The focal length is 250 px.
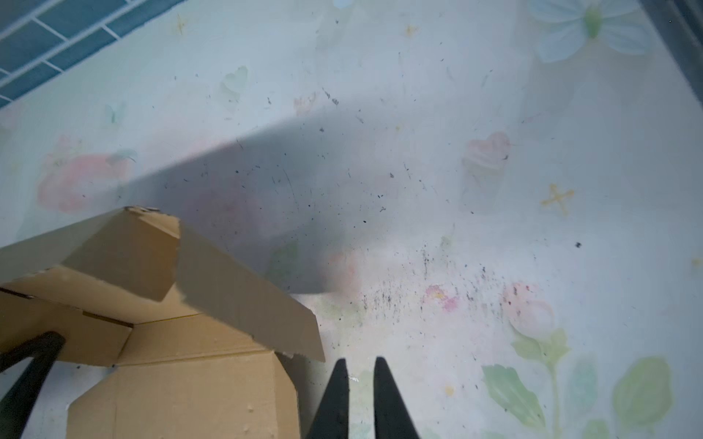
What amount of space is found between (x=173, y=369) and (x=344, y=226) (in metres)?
0.215

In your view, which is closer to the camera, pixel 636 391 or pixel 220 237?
pixel 636 391

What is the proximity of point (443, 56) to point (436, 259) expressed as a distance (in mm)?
191

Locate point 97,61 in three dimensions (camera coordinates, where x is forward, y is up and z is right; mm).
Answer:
(371, 237, -391)

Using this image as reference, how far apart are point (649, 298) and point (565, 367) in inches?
3.11

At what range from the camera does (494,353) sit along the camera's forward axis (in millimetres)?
203

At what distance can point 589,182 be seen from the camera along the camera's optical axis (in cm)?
20.5

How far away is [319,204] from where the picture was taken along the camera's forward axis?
0.255 metres

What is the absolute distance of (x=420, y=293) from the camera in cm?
22.2

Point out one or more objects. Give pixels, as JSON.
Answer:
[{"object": "black cable", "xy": [35, 375]}]

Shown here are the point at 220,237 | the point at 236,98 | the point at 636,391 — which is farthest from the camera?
the point at 236,98

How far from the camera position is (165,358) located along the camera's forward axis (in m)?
0.250

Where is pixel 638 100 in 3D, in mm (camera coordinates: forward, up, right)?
(206, 102, 234)

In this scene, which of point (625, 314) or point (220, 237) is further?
point (220, 237)

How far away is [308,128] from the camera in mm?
271

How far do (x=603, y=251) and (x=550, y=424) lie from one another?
13.3 centimetres

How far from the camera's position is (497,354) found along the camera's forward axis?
20.2 centimetres

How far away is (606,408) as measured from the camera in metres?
0.182
